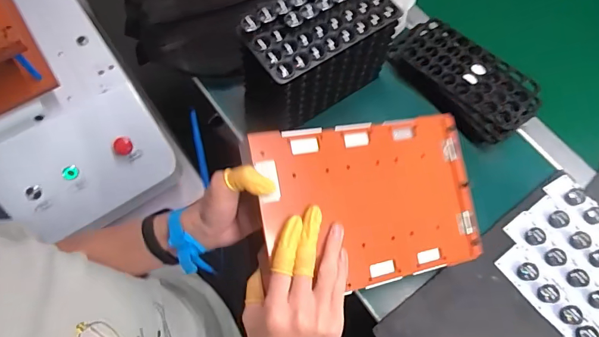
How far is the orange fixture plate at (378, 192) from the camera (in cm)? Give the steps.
Edge pixels: (262, 224), (468, 180)
Actual size ≈ 21.9 cm
Size in pixels = √((468 - 262)² + (224 - 180)²) = 211 px
Focal length ≈ 400 px
Depth = focal length · actual size / size in pixels = 400 · 21.9 / 211 = 41.5 cm
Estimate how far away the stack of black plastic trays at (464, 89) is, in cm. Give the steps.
Edge pixels: (412, 27), (519, 127)
Actual size ≈ 22.5 cm
Size in pixels = √((519 - 412)² + (127 - 27)²) = 146 px
Depth = focal length · actual size / size in pixels = 400 · 22.5 / 146 = 61.6 cm
